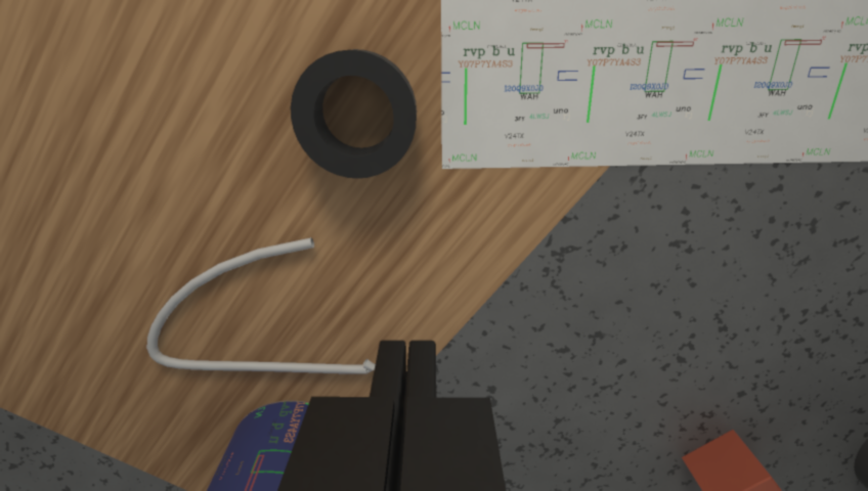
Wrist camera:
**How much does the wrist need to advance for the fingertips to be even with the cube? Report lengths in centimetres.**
10.0

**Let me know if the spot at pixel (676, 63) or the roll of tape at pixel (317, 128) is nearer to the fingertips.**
roll of tape

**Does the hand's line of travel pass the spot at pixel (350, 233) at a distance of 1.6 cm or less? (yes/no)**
No

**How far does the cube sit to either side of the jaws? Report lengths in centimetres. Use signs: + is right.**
17.8

